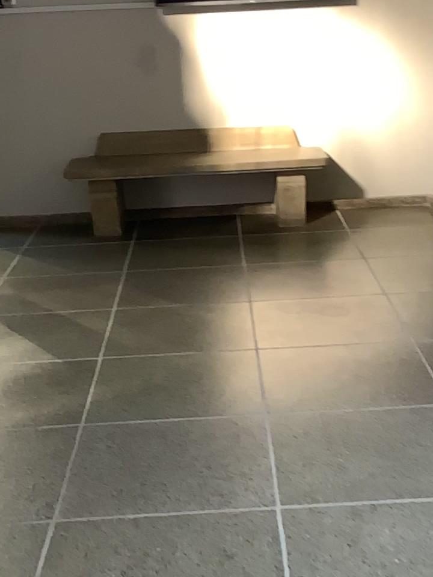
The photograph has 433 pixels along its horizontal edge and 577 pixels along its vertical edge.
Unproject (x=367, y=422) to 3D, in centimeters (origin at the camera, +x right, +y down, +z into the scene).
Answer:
(54, 48, 345)

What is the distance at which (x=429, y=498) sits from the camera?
9.54ft

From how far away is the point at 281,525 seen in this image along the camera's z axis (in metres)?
2.81

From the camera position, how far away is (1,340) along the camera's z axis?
4458 mm

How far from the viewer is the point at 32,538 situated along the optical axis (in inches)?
111

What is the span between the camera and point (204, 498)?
298cm

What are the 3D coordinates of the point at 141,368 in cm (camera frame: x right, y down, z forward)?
(-32, 34, 406)

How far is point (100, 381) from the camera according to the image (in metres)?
3.95

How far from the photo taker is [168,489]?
3.04m

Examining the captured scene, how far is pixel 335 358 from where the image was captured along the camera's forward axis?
4.04 metres

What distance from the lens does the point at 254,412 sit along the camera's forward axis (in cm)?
357
